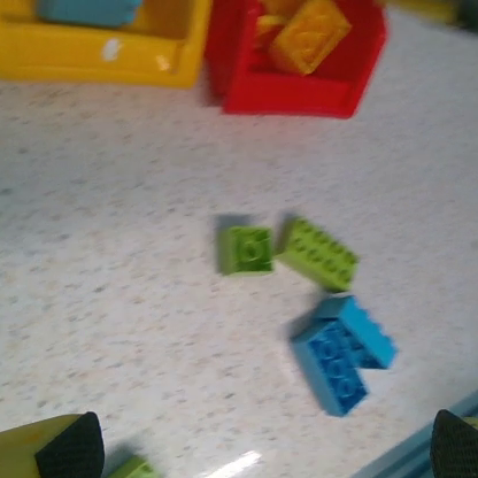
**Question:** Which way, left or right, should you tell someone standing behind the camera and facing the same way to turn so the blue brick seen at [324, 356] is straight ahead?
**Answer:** right

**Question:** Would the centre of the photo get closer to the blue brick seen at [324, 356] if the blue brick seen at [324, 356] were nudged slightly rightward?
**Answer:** no

